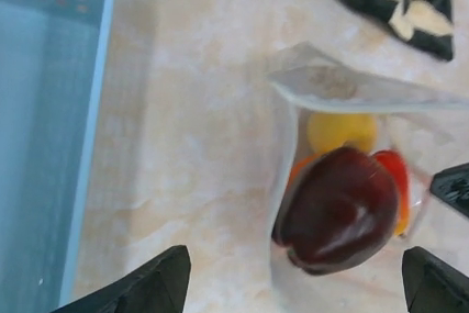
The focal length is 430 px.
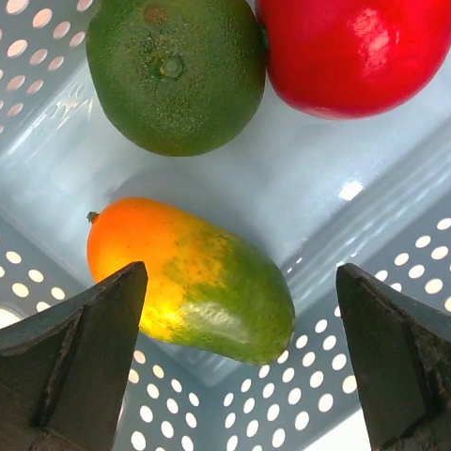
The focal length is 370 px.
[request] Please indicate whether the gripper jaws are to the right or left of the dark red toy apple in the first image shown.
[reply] left
